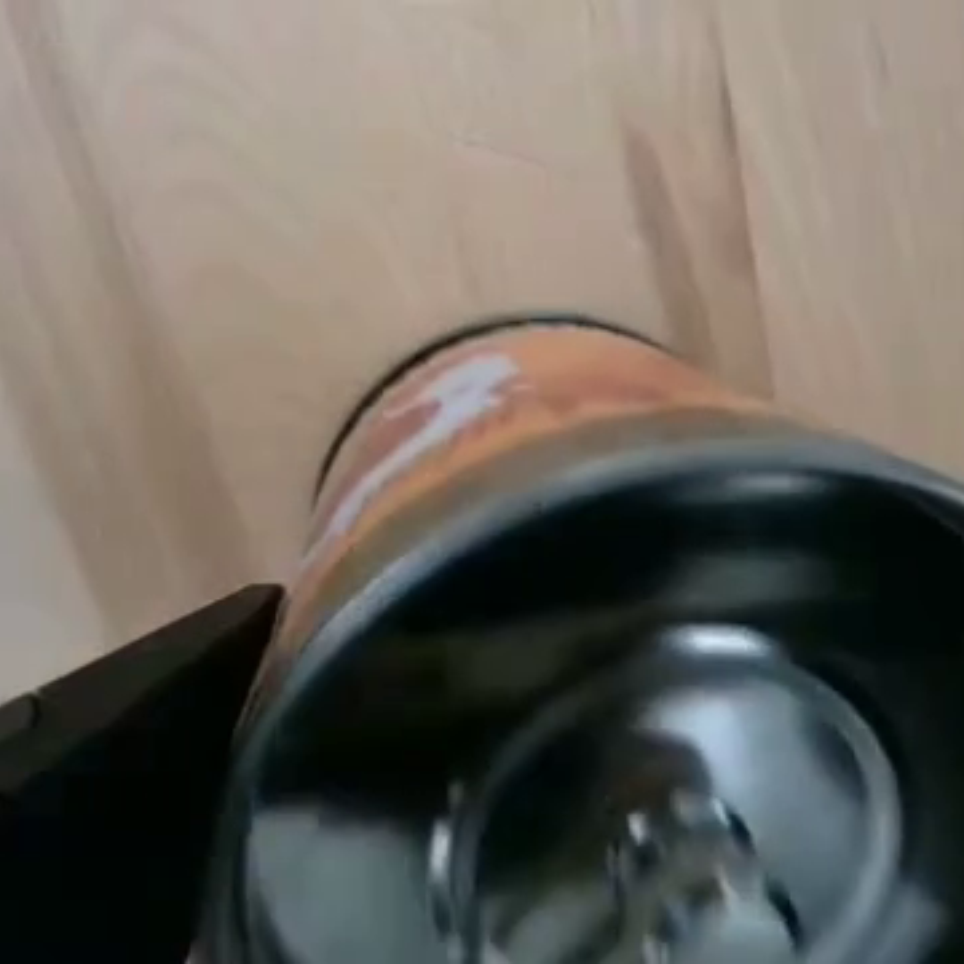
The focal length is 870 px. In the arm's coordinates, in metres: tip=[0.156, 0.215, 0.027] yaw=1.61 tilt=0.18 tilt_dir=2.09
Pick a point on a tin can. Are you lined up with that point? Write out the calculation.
Tin can: at (702, 708)
Where the gripper would land: (613, 624)
Gap right in the image ≈ -0.001 m
Gap up in the image ≈ 0.007 m (as if seen from straight overhead; perspective puts the point's pixel below the landing spot)
Image right, in the arm's axes = (cos(yaw), sin(yaw)) = (cos(1.61), sin(1.61)) = (-0.039, 0.999)
Image up, in the arm's axes = (-sin(yaw), cos(yaw)) = (-0.999, -0.039)
Move = gap right · image right + gap up · image up = -0.001 · (-0.039, 0.999) + 0.007 · (-0.999, -0.039) = (-0.007, -0.001) m
Target = tip + move = (0.156, 0.215) + (-0.007, -0.001) = (0.149, 0.214) m
Distance to move = √((-0.007)² + (-0.001)²) = 0.007 m
Lined up (within 0.02 m)? 0.007 < 0.02, so yes
